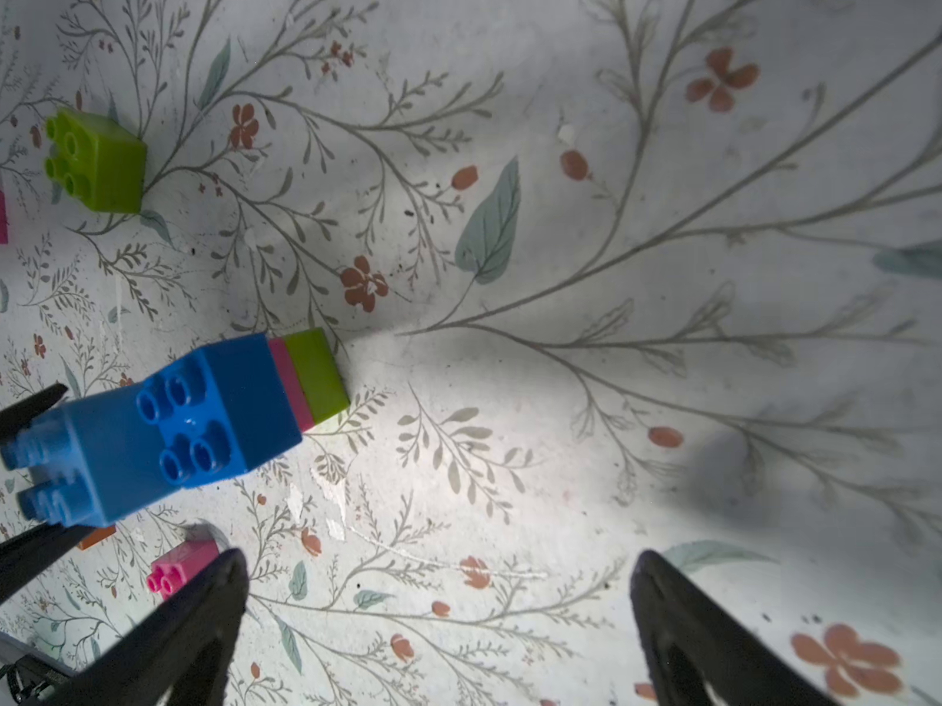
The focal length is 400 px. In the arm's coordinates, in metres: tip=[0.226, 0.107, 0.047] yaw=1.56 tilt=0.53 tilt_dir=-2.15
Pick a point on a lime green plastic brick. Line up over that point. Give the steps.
Lime green plastic brick: pixel (97, 160)
Spot straight below the gripper: (501, 486)
Error right in the image ≈ -0.174 m
Error up in the image ≈ 0.107 m
Image right, in the arm's axes = (cos(yaw), sin(yaw)) = (cos(1.56), sin(1.56)) = (0.011, 1.000)
Image up, in the arm's axes = (-sin(yaw), cos(yaw)) = (-1.000, 0.011)
Move = error right × image right + error up × image up = -0.174 × (0.011, 1.000) + 0.107 × (-1.000, 0.011) = (-0.109, -0.173) m
Target = tip + move = (0.226, 0.107) + (-0.109, -0.173) = (0.117, -0.066) m
Distance to move = √((-0.109)² + (-0.173)²) = 0.204 m
Lined up to begin with (within 0.02 m)? 0.204 ≥ 0.02, so no
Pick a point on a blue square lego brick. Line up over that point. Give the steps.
Blue square lego brick: pixel (215, 400)
Spot straight below the gripper: (501, 486)
Error right in the image ≈ -0.055 m
Error up in the image ≈ 0.036 m
Image right, in the arm's axes = (cos(yaw), sin(yaw)) = (cos(1.56), sin(1.56)) = (0.011, 1.000)
Image up, in the arm's axes = (-sin(yaw), cos(yaw)) = (-1.000, 0.011)
Move = error right × image right + error up × image up = -0.055 × (0.011, 1.000) + 0.036 × (-1.000, 0.011) = (-0.037, -0.055) m
Target = tip + move = (0.226, 0.107) + (-0.037, -0.055) = (0.189, 0.052) m
Distance to move = √((-0.037)² + (-0.055)²) = 0.066 m
Lined up to begin with (within 0.02 m)? 0.066 ≥ 0.02, so no
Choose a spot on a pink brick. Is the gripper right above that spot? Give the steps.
Pink brick: pixel (175, 567)
Spot straight below the gripper: (501, 486)
Error right in the image ≈ -0.168 m
Error up in the image ≈ -0.079 m
Image right, in the arm's axes = (cos(yaw), sin(yaw)) = (cos(1.56), sin(1.56)) = (0.011, 1.000)
Image up, in the arm's axes = (-sin(yaw), cos(yaw)) = (-1.000, 0.011)
Move = error right × image right + error up × image up = -0.168 × (0.011, 1.000) + (-0.079) × (-1.000, 0.011) = (0.077, -0.169) m
Target = tip + move = (0.226, 0.107) + (0.077, -0.169) = (0.303, -0.062) m
Distance to move = √(0.077² + (-0.169)²) = 0.186 m
Lined up (within 0.02 m)? 0.186 ≥ 0.02, so no
